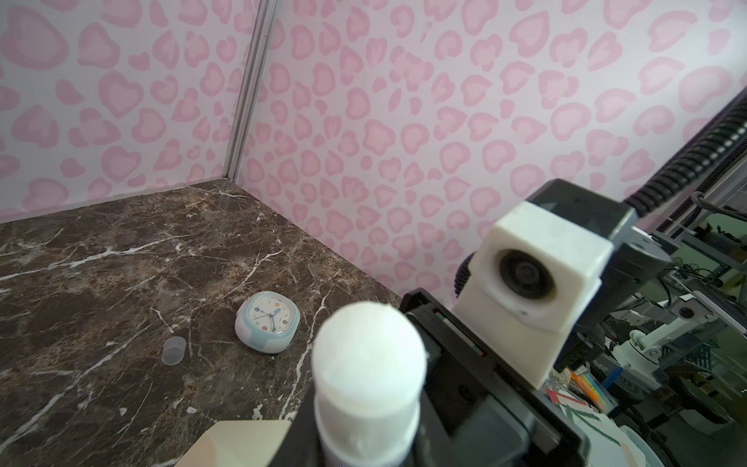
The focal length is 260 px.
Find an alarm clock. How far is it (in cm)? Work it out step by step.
Position in the image: (268, 316)
Endpoints: (239, 308), (293, 334)
Apparent size = sqrt((293 - 239)^2 + (334 - 308)^2) = 60 px
True size ≈ 9.8 cm
Distance = focal length * true size / apparent size = 260 * 9.8 / 60 = 42.5 cm
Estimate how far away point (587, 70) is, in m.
0.529
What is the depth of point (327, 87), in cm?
68.5
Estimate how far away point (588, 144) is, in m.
0.562
